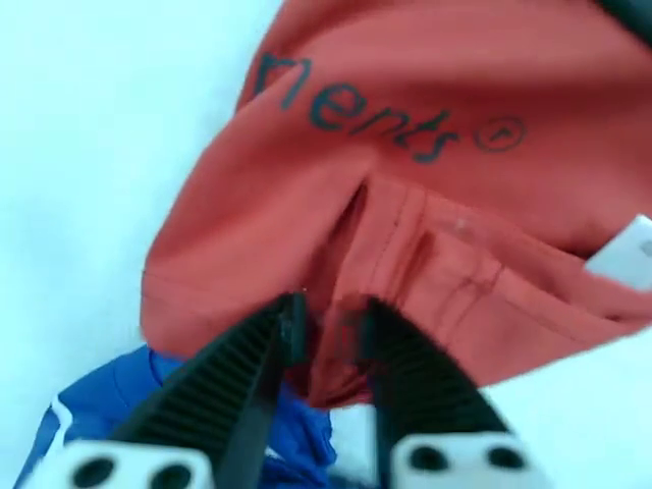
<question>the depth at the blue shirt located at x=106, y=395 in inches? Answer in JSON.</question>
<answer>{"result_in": 6.8}</answer>
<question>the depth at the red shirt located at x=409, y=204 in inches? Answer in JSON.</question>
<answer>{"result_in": 5.1}</answer>
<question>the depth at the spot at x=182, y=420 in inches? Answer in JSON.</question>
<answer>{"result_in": 3.4}</answer>
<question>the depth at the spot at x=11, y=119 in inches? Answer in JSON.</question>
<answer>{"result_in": 5.9}</answer>
